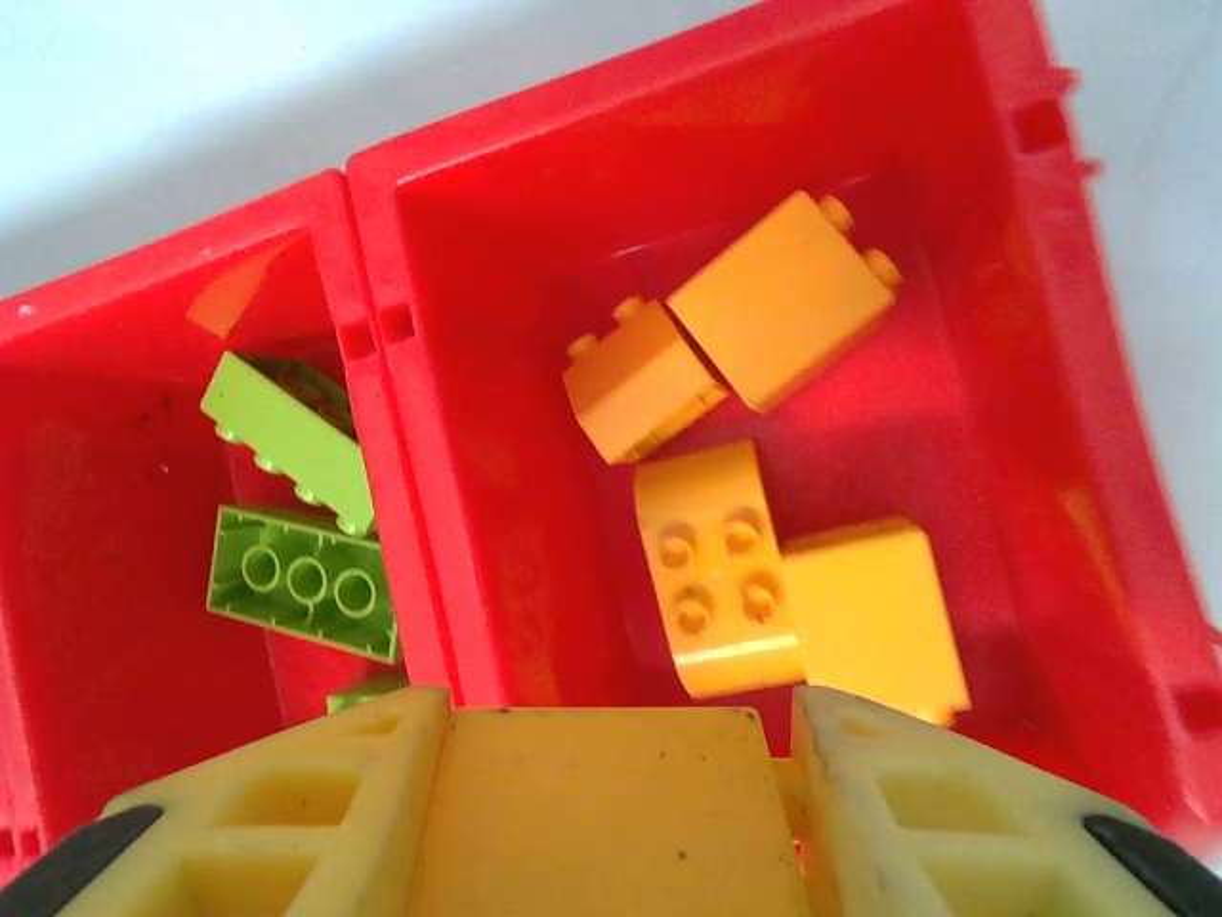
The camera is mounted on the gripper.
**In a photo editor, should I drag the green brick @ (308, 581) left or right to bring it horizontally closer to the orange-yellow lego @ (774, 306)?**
right

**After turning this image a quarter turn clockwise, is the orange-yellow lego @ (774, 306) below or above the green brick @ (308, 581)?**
below

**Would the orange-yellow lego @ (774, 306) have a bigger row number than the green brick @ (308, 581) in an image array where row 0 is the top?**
no

